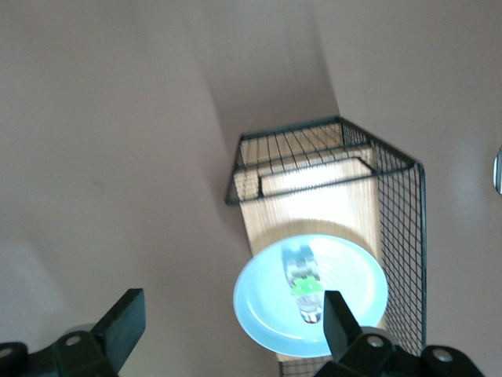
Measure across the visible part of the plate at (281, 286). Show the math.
Real size ≈ 18.6 cm
Edges: (246, 332), (371, 256)
Size in pixels = sqrt((371 - 246)^2 + (332 - 256)^2) = 146 px
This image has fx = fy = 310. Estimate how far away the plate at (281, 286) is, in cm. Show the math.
Depth = focal length * real size / size in pixels = 310 * 18.6 / 146 = 39.5 cm
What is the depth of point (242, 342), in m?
0.62
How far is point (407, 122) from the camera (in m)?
0.46
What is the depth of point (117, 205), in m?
0.52
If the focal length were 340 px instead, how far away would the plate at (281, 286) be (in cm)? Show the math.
Depth = focal length * real size / size in pixels = 340 * 18.6 / 146 = 43.3 cm
